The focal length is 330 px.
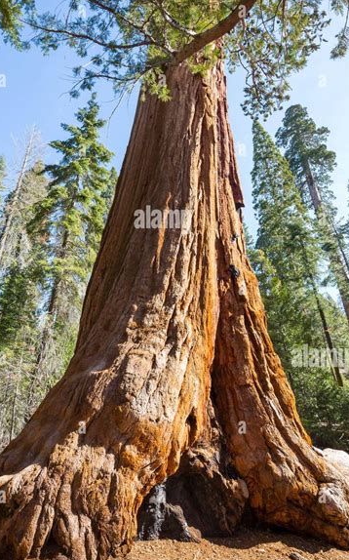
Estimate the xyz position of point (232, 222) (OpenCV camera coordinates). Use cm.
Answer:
(73, -73, 417)

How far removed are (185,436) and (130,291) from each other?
52.5 inches

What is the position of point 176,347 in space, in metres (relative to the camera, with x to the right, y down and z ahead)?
(0.02, 0.57, 2.97)

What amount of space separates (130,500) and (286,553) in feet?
4.52

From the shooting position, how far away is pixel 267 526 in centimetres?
317

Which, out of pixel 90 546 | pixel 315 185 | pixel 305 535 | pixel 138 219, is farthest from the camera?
pixel 315 185

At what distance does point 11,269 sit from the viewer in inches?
560

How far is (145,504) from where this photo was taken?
2.91 metres

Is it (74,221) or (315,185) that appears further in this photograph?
(315,185)

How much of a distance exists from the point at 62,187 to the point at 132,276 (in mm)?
9026

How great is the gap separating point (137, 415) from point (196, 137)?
3.34 meters

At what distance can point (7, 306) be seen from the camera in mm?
12345

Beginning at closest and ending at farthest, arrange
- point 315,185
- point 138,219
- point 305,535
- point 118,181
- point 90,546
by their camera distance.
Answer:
point 90,546 → point 305,535 → point 138,219 → point 118,181 → point 315,185

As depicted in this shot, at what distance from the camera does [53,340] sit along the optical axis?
10.6 metres

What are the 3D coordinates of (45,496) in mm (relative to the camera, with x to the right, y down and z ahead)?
(-793, 1304, 2165)

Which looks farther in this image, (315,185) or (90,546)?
(315,185)

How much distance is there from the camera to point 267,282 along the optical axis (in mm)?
14992

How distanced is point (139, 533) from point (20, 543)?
1.04 m

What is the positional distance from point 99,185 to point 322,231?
10.9 meters

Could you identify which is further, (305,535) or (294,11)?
(294,11)

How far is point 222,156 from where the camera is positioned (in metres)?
4.52

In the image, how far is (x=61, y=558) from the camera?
2072mm

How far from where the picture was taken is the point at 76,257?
11.3m
